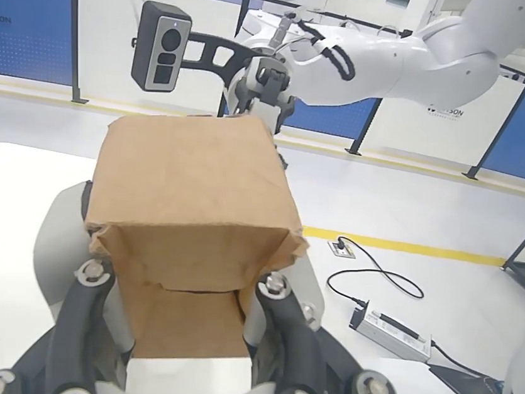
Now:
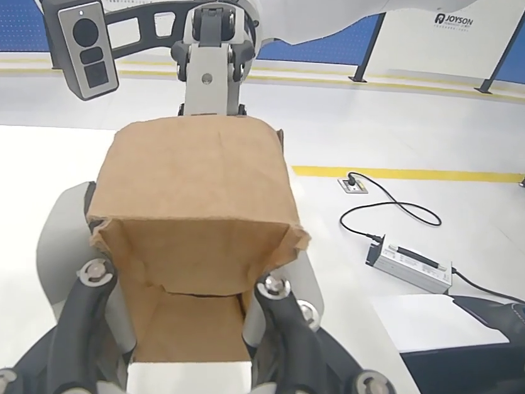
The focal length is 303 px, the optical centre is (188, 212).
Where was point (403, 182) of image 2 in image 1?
[390, 253]
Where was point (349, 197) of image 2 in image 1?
[338, 260]
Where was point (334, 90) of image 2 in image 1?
[331, 159]
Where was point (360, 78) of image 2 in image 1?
[355, 151]
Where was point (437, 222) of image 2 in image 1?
[419, 295]
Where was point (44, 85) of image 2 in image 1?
[62, 115]
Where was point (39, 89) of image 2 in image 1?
[57, 117]
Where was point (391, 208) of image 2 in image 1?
[376, 275]
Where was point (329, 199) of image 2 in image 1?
[318, 259]
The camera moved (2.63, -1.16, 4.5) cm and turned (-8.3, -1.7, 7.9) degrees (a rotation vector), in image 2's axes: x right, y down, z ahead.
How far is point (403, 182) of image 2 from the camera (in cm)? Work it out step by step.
Match in image 1: (390, 253)
Lens distortion: too large to triangulate
Depth ≈ 158.5 cm
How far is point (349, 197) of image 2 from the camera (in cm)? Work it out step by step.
Match in image 1: (338, 260)
Lens distortion: small
With the camera's turn undone = (338, 260) rotated by (8.3, 1.7, -7.9) degrees = (350, 194)
Parallax in y = 194 - 197 = -3 px, too small to triangulate
Depth ≈ 148.1 cm
